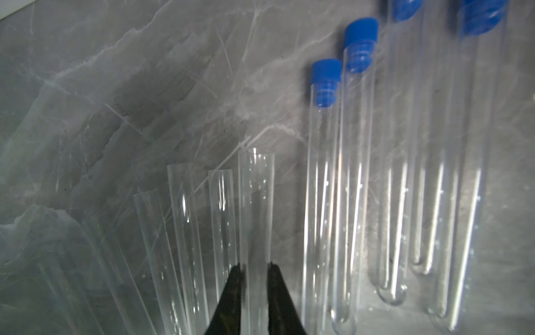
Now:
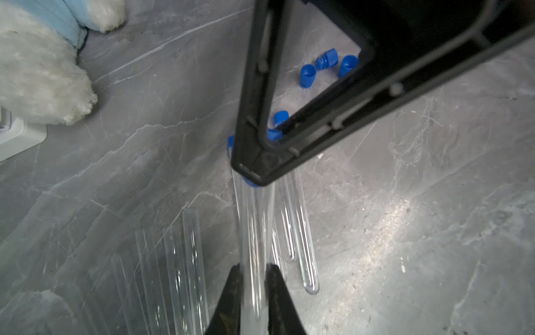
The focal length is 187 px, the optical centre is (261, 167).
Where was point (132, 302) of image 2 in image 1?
[161, 254]
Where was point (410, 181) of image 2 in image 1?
out of view
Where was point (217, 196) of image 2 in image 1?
[300, 138]
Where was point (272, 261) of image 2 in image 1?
[374, 260]
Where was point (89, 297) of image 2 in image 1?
[109, 232]
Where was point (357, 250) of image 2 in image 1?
out of view
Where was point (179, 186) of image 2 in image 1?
[237, 108]
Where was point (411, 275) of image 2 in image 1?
out of view
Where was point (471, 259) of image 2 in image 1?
out of view
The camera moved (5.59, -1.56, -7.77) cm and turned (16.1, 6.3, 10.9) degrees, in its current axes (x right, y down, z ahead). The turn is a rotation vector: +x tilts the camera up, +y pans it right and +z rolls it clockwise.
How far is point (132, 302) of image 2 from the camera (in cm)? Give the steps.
Match in image 1: (161, 254)
Lens distortion: small, but non-square pixels can throw off triangulation
Depth ≈ 18.4 cm
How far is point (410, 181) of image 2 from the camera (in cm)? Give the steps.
Match in image 1: out of view, so can't triangulate
Depth ≈ 17.4 cm
